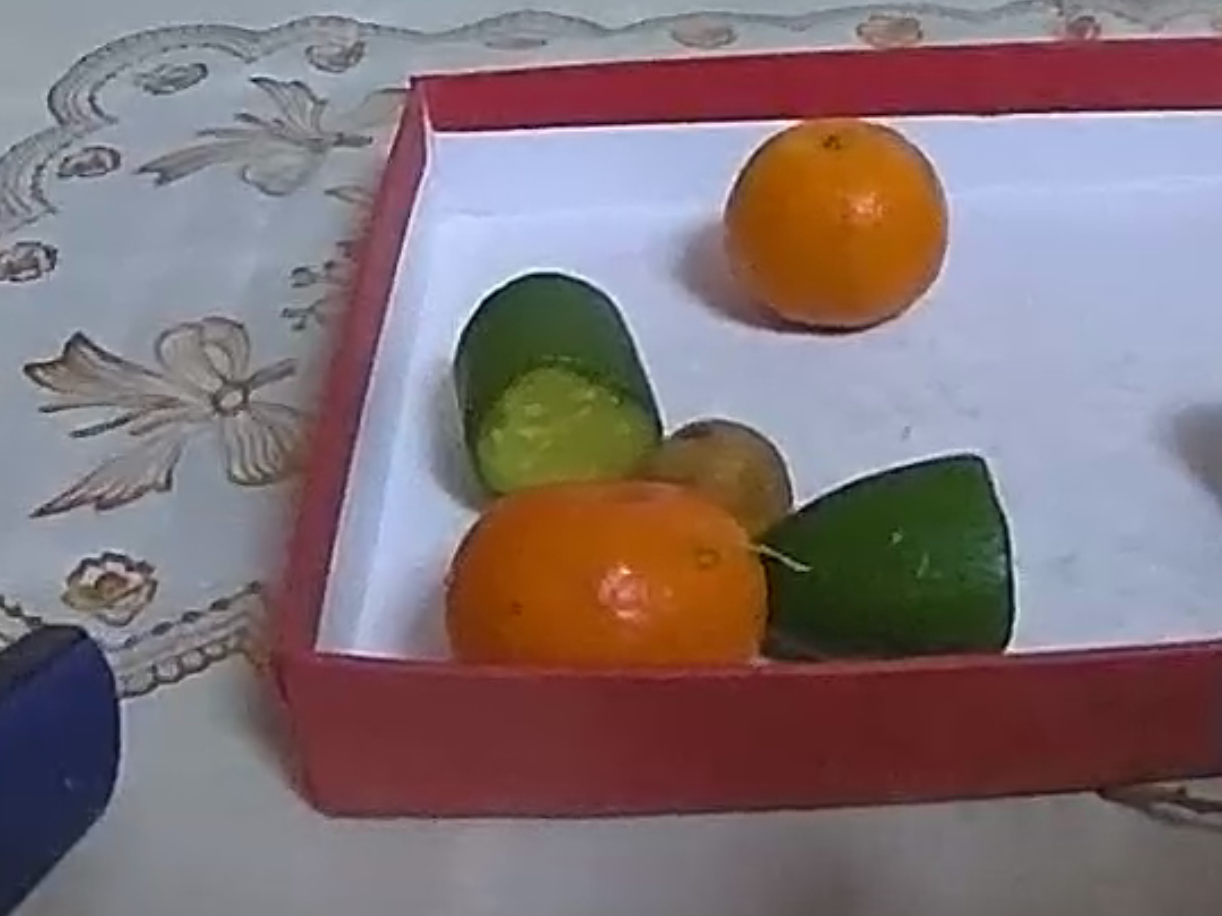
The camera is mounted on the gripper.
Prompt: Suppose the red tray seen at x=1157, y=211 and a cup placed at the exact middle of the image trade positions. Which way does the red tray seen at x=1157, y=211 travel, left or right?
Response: left

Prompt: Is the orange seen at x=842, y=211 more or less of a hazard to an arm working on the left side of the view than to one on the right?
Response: less

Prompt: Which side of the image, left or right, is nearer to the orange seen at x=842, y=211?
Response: right

